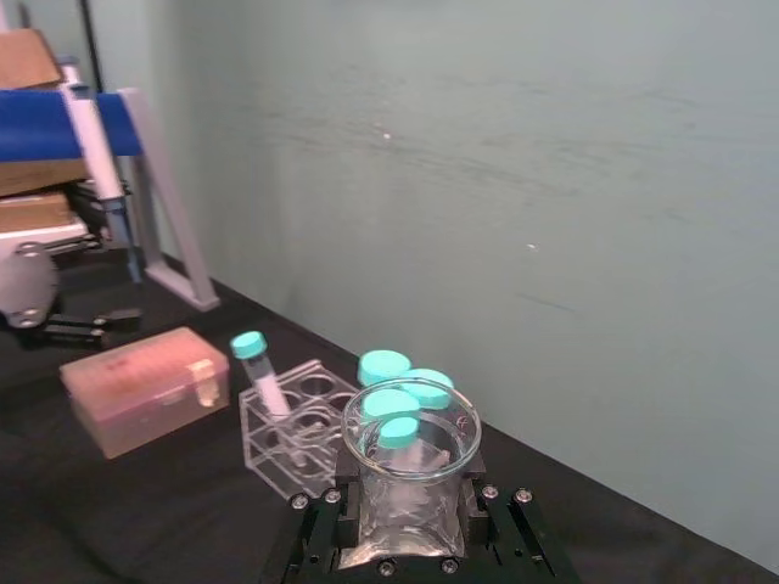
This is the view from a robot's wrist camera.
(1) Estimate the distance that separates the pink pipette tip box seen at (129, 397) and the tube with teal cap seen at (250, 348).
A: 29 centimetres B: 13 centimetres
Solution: B
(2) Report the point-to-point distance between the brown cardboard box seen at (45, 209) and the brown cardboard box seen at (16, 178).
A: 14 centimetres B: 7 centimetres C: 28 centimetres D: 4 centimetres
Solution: A
